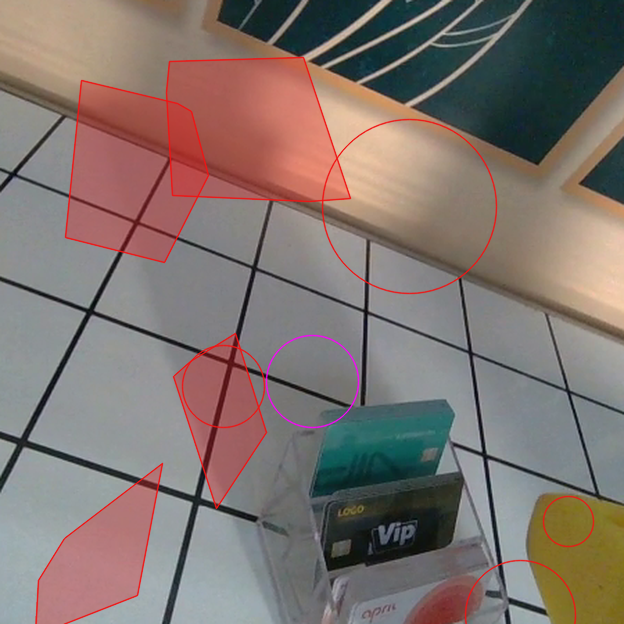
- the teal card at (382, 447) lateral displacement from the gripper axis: Right: 7 cm.
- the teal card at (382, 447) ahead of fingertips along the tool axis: 16 cm.
